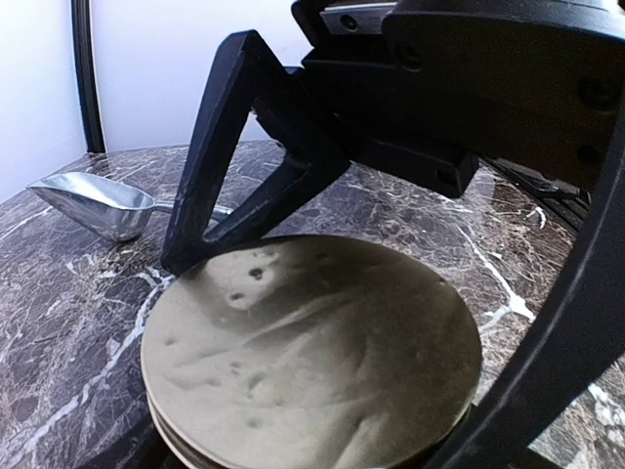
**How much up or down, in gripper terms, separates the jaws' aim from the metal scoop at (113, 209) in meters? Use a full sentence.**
In the eye-in-hand camera, the up/down gap between the gripper's aim and the metal scoop at (113, 209) is 0.017 m up.

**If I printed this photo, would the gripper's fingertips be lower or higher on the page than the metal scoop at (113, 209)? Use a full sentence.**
In the photo, the gripper's fingertips appear lower than the metal scoop at (113, 209).

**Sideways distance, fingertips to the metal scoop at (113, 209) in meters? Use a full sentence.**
The horizontal offset in the image from the tool tip to the metal scoop at (113, 209) is 0.140 m left.

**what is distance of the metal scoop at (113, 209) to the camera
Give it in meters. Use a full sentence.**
Seen from the camera, the metal scoop at (113, 209) lies at a depth of 0.214 m.

